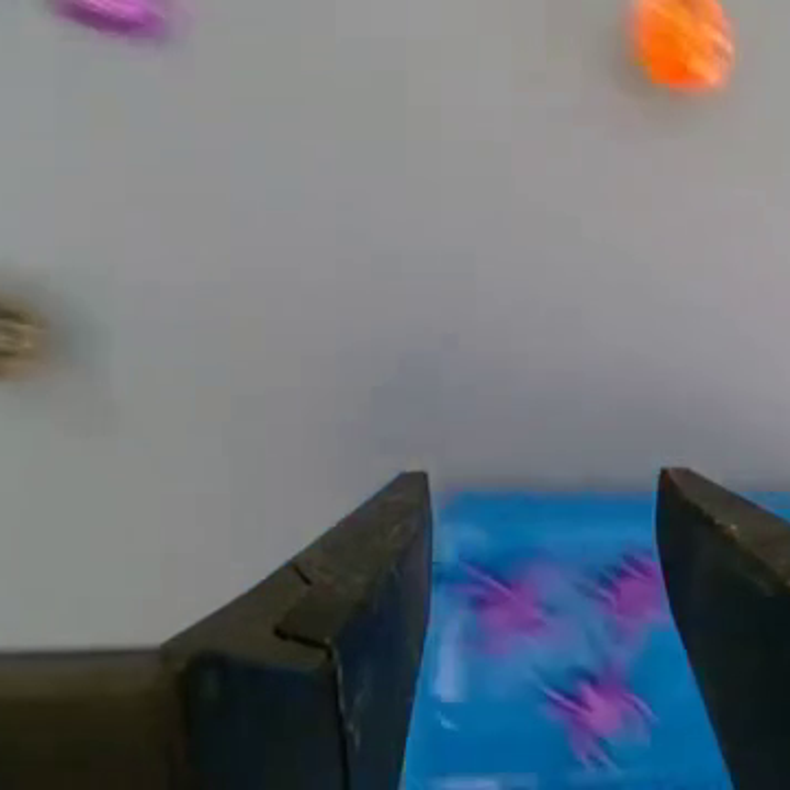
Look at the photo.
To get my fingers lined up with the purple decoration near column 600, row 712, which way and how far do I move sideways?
Right by 2.6 centimeters
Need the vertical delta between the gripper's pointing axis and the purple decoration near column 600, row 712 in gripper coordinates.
Down by 10.2 centimeters
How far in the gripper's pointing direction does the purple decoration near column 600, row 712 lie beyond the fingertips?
6.3 centimeters
